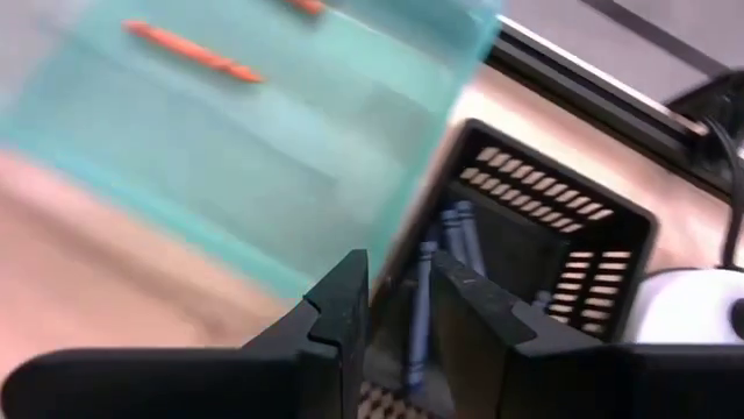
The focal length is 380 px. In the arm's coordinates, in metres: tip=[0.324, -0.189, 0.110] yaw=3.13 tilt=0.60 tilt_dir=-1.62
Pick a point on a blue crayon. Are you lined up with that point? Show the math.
Blue crayon: at (415, 319)
Spot straight below the gripper: (390, 280)
Offset right in the picture ≈ 0.018 m
Offset up in the picture ≈ -0.019 m
Picture right, in the arm's axes = (cos(yaw), sin(yaw)) = (cos(3.13), sin(3.13)) = (-1.000, 0.012)
Picture up, in the arm's axes = (-sin(yaw), cos(yaw)) = (-0.012, -1.000)
Move = offset right × picture right + offset up × picture up = 0.018 × (-1.000, 0.012) + (-0.019) × (-0.012, -1.000) = (-0.018, 0.019) m
Target = tip + move = (0.324, -0.189) + (-0.018, 0.019) = (0.306, -0.170) m
Length of the move = √((-0.018)² + 0.019²) = 0.026 m
Lined up (within 0.02 m)? 0.026 ≥ 0.02, so no
